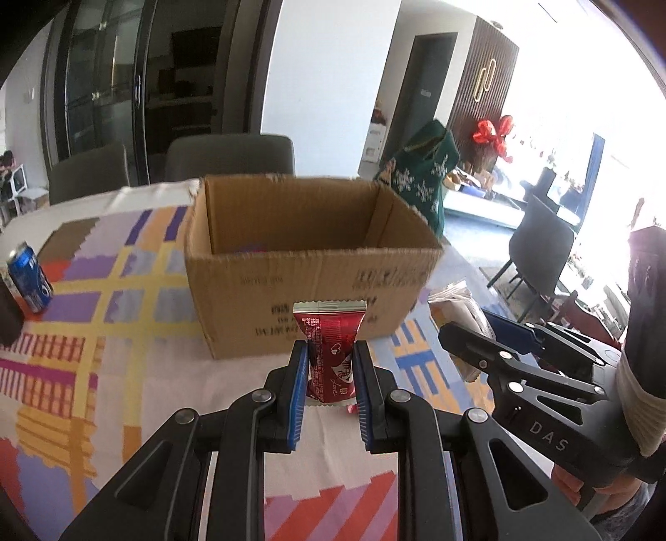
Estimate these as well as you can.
<question>Looking at this photo, what's the depth of the spot at pixel (205, 99)? A rough figure will do.</question>
<answer>2191 mm</answer>
<question>Looking at this photo, what's the depth of the spot at pixel (472, 92)? A rough figure will do.</question>
<answer>1673 mm</answer>
<question>Looking at this photo, what's the depth of the spot at pixel (262, 406)? A rough figure will do.</question>
<answer>71 mm</answer>
<question>Looking at this photo, what's the depth of the spot at pixel (158, 251)? A rough figure will do.</question>
<answer>364 mm</answer>
<question>Looking at this photo, what's the depth of the spot at pixel (474, 169)? A rough figure will do.</question>
<answer>2246 mm</answer>
<question>Looking at this photo, what's the depth of the spot at pixel (372, 319)? A rough figure will do.</question>
<answer>278 mm</answer>
